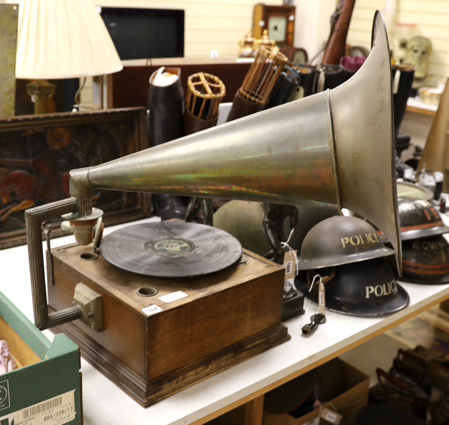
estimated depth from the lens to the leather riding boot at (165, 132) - 2.30 metres
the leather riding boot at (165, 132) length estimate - 0.41 metres
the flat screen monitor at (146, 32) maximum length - 0.42 metres
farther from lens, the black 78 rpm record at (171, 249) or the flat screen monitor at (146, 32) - The flat screen monitor
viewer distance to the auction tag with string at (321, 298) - 1.90 metres
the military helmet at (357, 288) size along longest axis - 0.26 metres
